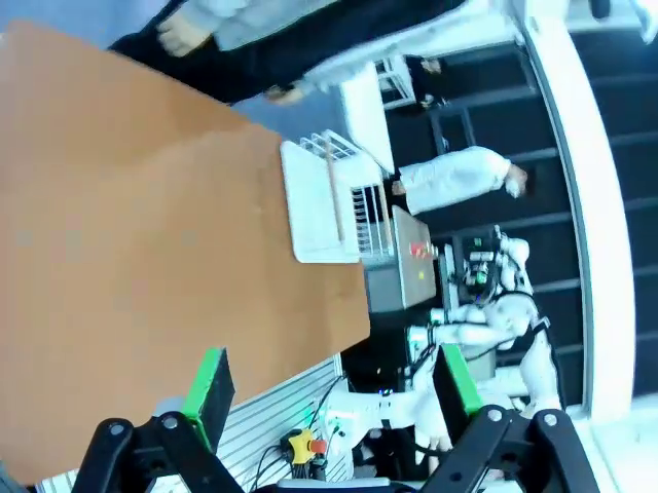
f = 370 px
Depth reading at pixel <327, 393>? (Unit: centimetres) Format: JSON Answer: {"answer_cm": 110.8}
What's the camera's distance to pixel <182, 151>? (Unit: centimetres) Format: JSON Answer: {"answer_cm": 59.7}
From the camera, how far is the table at pixel <124, 237>? (Unit: centimetres) Format: JSON Answer: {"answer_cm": 47.2}
Please tell me the depth of pixel <410, 371> as seen from the camera. (Unit: centimetres) Format: JSON Answer: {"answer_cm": 220.3}
How far from the camera would you say pixel <336, 319> is? (Unit: centimetres) Format: JSON Answer: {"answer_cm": 106.1}
How much is the distance from pixel <336, 319> to the table at pixel <124, 237>? (Unit: centimetres) Format: JSON Answer: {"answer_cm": 70.0}
ok so pixel <168, 324> and pixel <547, 93>, which one is further away from the camera in this shot
Format: JSON Answer: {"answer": "pixel <547, 93>"}
